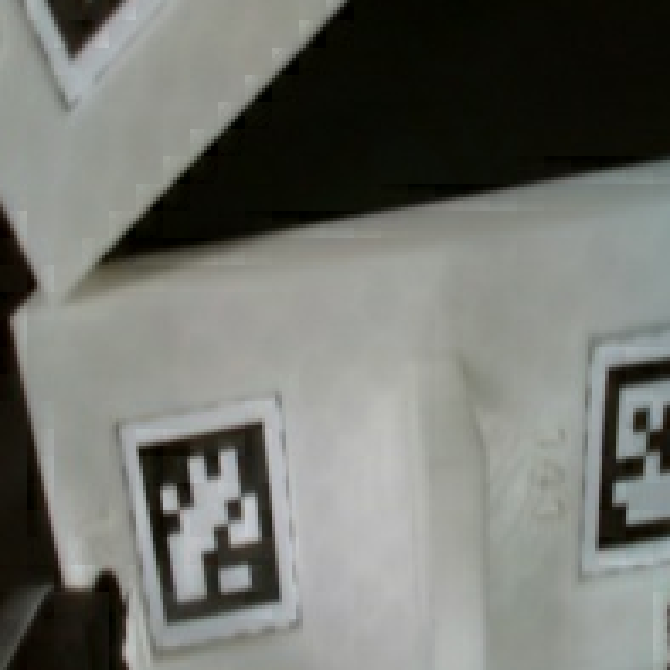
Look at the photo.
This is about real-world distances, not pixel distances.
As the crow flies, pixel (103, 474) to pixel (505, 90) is 0.073 metres.
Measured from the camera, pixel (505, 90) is 0.086 metres away.
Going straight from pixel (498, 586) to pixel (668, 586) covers 0.031 metres.
